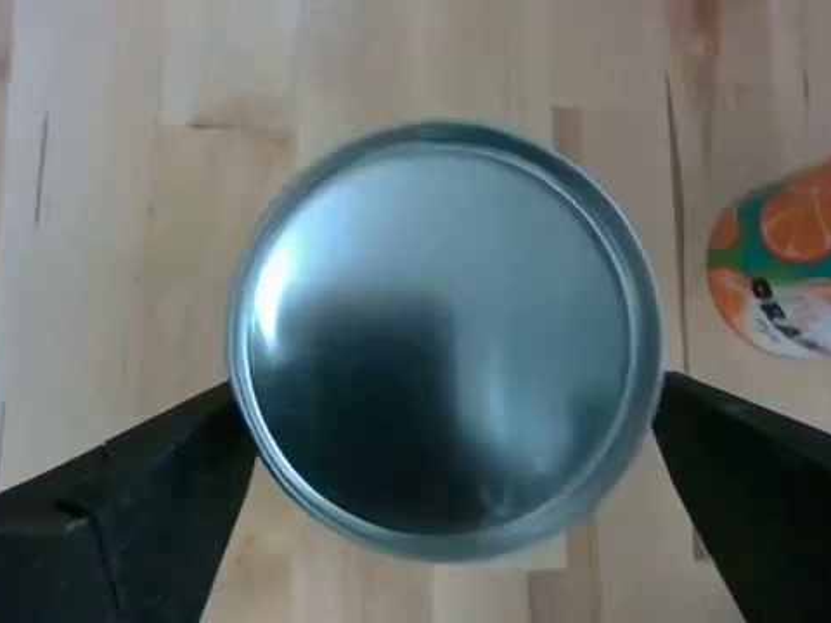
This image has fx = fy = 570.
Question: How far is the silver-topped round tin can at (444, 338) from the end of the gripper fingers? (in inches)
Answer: About 0.9 inches.

